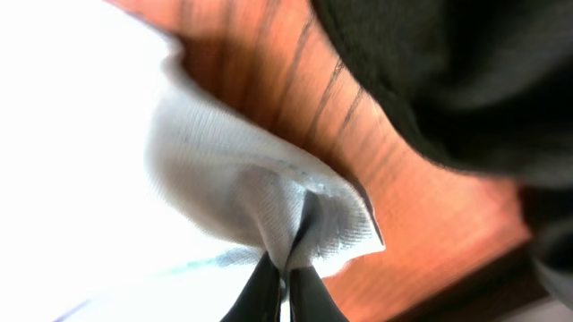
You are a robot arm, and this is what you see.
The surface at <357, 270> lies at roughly 16.4 cm from the camera.
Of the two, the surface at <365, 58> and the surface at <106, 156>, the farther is the surface at <106, 156>.
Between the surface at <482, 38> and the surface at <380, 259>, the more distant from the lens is the surface at <380, 259>.
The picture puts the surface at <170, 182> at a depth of 9.9 cm.
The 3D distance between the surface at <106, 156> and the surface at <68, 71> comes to 2.8 cm.
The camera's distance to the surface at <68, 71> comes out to 7.6 cm.
